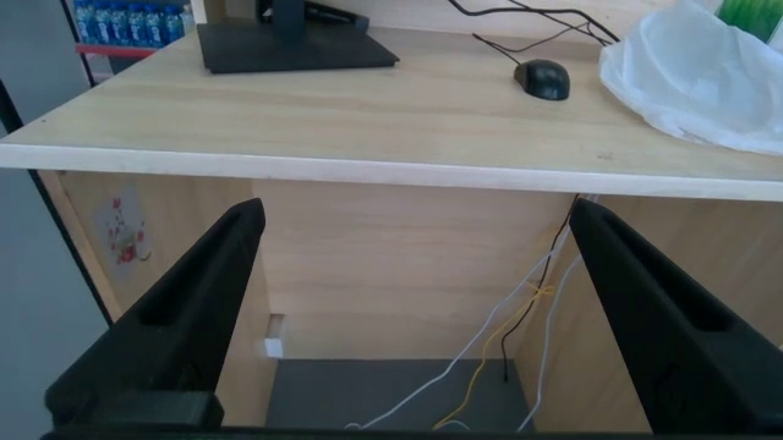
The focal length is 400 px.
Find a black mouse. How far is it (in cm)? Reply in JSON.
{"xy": [542, 78], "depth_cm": 44.8}
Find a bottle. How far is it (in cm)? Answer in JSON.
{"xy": [137, 20], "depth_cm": 149.6}
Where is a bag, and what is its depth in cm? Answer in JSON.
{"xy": [691, 72], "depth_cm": 37.5}
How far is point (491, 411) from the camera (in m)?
1.14
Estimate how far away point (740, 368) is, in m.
0.07
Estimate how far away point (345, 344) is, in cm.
121.2
